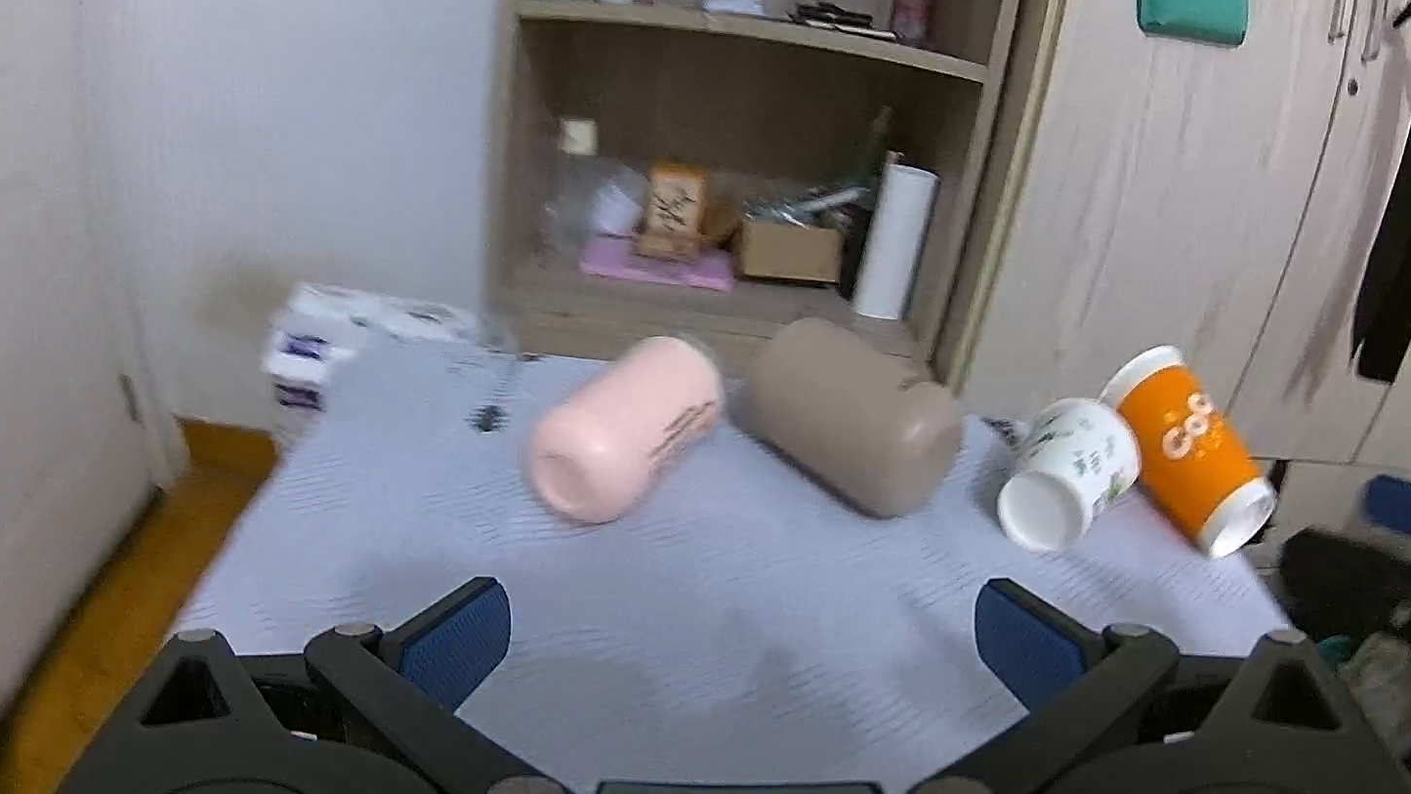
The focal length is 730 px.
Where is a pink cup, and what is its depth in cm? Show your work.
Position in the image: (603, 443)
Edge pixels: (582, 385), (662, 467)
Apparent span = √((662 - 582)² + (467 - 385)²) = 115 px
True span ≈ 5.4 cm
Depth = focal length × true span / apparent span = 730 × 5.4 / 115 = 34.3 cm
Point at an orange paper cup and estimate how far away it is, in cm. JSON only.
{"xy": [1200, 475], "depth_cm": 39.4}
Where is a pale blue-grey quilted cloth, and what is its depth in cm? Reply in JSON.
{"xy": [738, 633], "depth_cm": 30.1}
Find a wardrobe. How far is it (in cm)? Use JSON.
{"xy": [1205, 192], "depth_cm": 62.2}
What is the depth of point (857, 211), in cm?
84.1
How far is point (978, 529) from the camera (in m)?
0.39
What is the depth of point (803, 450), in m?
0.39
